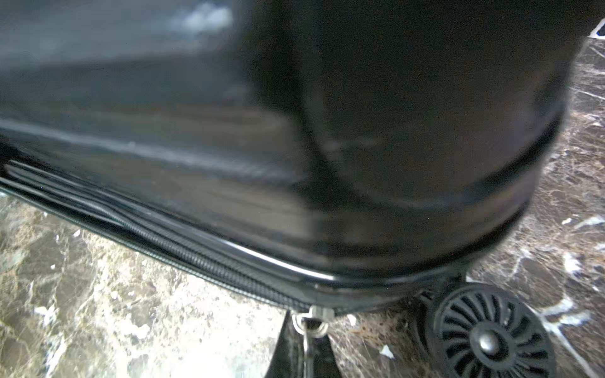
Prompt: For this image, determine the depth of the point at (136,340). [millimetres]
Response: 173 millimetres or so.

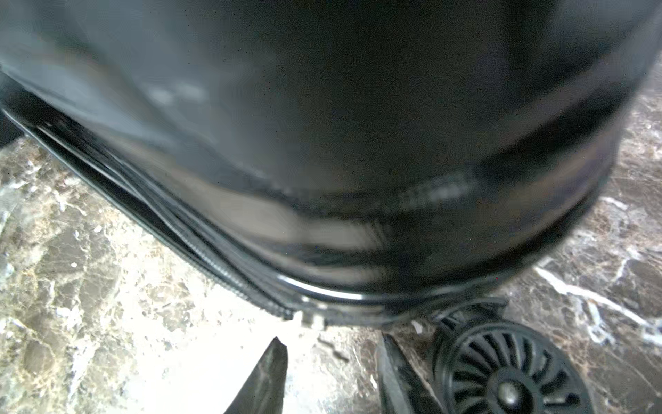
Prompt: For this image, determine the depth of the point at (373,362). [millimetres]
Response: 141 millimetres or so.

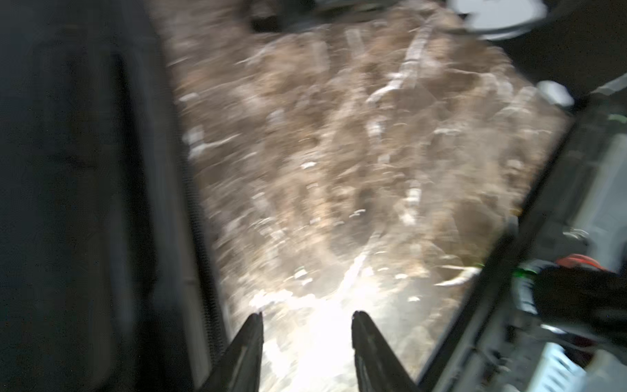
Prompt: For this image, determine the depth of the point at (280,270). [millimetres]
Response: 248 millimetres or so.

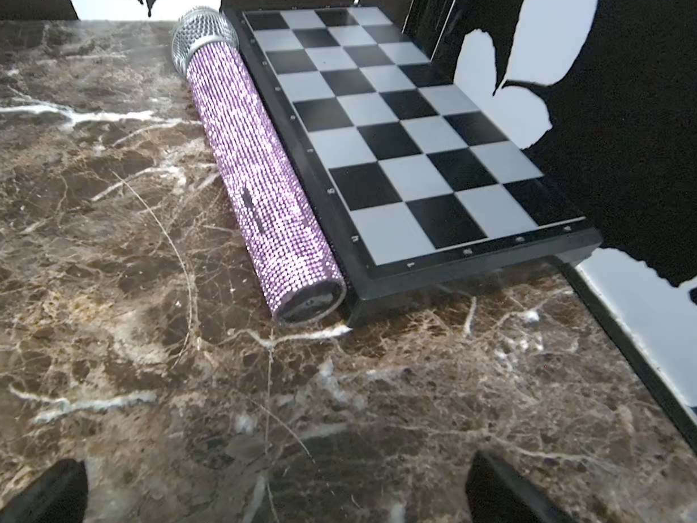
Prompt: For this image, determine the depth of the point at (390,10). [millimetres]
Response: 424 millimetres or so.

